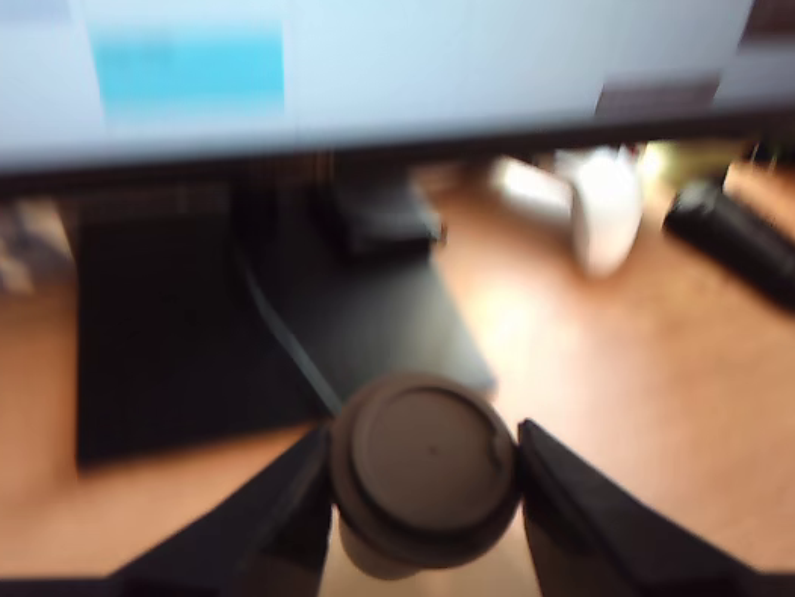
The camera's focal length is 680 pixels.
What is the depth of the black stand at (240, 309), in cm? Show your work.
Physical size: about 16.2 cm
Endpoints: (79, 340), (435, 272)
Apparent size = sqrt((435 - 79)^2 + (340 - 272)^2) = 362 px
Distance from the camera = focal length * physical size / apparent size = 680 * 16.2 / 362 = 30.4 cm
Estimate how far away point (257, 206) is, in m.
0.34
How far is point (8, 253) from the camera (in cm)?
31.1
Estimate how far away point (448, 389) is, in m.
0.12
